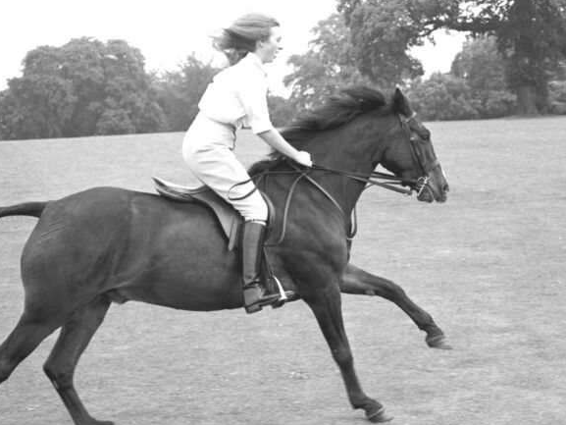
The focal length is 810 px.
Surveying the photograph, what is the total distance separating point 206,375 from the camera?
7.39 meters

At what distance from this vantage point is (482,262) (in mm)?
12567

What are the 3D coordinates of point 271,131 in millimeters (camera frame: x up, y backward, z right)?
(590, -5844, -85)

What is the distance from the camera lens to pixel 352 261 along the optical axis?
13.4 metres

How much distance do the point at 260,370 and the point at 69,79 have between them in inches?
152

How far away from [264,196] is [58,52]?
12.6 feet

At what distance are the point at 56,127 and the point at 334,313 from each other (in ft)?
15.7

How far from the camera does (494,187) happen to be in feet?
64.4

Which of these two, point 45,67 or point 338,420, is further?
point 45,67

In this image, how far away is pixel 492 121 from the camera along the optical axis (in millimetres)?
18800

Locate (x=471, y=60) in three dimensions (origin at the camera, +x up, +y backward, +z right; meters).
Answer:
(2.59, -13.70, 3.21)

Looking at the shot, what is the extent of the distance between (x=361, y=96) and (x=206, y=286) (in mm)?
1988

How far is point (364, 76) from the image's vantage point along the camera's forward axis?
1607 cm

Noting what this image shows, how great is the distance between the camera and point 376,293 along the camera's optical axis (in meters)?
6.57

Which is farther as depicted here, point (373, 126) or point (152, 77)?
point (152, 77)

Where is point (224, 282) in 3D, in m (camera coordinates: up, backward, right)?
(-0.51, -5.90, -0.43)

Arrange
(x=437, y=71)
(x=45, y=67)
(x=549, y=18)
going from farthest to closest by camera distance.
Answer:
(x=437, y=71) → (x=549, y=18) → (x=45, y=67)

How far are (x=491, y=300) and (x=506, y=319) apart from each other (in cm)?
98

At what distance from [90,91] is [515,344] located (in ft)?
17.4

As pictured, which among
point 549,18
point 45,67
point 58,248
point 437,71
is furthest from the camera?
point 437,71

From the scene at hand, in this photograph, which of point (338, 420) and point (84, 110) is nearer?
point (338, 420)

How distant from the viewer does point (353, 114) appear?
6.48 meters

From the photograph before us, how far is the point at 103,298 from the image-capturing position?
6.05 m
